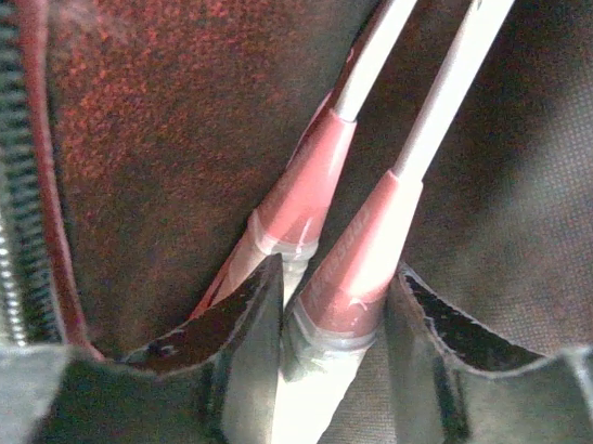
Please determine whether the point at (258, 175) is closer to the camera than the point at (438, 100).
no
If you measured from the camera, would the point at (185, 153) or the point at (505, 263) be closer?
point at (185, 153)
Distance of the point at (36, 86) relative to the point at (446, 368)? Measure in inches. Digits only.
2.7
